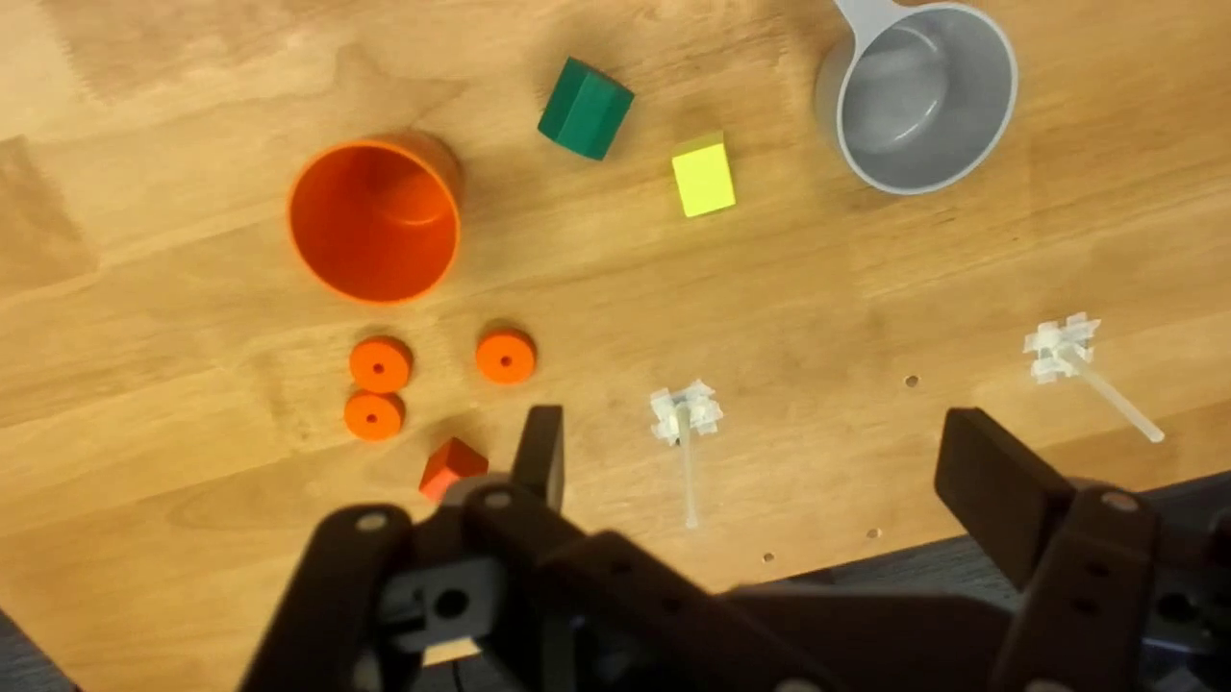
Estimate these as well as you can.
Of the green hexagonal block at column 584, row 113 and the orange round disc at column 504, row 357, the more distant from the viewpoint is the orange round disc.
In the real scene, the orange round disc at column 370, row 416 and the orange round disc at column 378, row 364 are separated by 0.04 m, point to point.
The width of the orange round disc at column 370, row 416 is 0.04 m.
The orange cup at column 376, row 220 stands 0.08 m high.
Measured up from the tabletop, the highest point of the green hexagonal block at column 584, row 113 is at 0.04 m.
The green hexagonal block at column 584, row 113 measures 0.04 m across.
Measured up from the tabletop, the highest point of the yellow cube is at 0.03 m.
